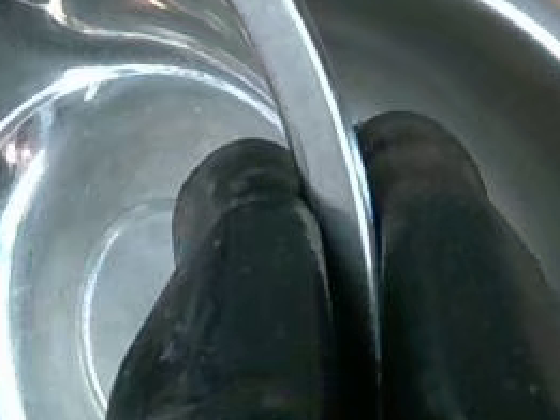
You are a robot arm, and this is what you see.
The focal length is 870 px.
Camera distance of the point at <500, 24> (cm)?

Roughly 13.3 centimeters.

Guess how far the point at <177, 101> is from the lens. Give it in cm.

Depth: 13.4 centimeters.

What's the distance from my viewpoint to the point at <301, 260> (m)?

0.065 meters from the camera.

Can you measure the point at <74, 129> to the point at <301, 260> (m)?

About 0.089 meters, straight-line.

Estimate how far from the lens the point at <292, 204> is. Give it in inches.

2.8 inches or so.

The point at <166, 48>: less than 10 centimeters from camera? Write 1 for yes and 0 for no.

0

